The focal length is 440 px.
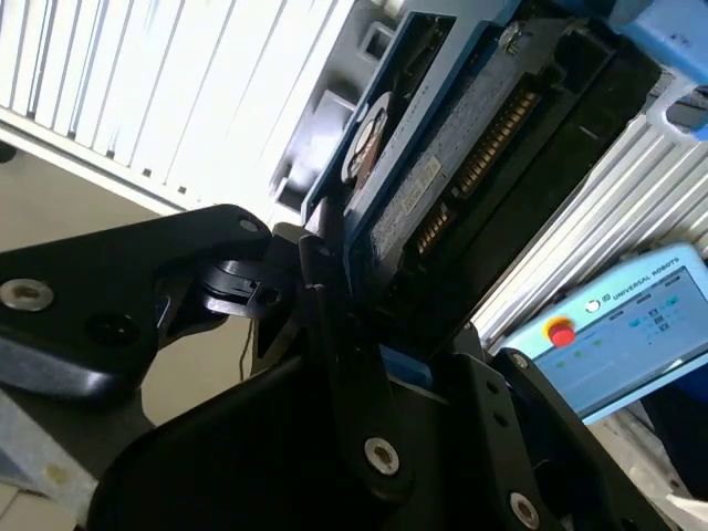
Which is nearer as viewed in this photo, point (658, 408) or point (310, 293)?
point (310, 293)

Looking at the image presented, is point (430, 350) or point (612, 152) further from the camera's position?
point (612, 152)

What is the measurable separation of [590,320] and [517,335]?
89 mm

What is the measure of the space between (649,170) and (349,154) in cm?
45.5

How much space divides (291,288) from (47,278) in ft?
0.167

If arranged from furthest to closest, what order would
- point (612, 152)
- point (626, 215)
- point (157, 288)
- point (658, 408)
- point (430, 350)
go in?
point (658, 408)
point (626, 215)
point (612, 152)
point (430, 350)
point (157, 288)

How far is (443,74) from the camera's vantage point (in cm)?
11.3

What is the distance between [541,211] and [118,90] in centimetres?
46.9

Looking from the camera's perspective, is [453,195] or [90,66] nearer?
[453,195]

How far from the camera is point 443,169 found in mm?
102

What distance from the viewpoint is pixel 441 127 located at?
11.0cm

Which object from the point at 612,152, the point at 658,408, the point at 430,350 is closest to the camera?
the point at 430,350

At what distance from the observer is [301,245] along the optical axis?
4.40 inches

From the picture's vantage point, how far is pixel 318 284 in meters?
0.096

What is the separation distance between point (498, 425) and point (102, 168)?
0.522 m

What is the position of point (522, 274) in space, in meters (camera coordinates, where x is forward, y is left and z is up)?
(0.548, -0.212, -0.007)

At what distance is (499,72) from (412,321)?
0.059m

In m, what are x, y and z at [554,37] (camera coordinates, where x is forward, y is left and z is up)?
(0.082, -0.038, 0.044)

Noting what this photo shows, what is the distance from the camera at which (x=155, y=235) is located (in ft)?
0.282

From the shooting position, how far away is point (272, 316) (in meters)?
0.106

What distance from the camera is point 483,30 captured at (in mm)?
106

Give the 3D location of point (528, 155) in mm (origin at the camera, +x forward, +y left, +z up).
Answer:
(87, -35, 23)

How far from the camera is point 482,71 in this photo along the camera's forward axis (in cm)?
10.1
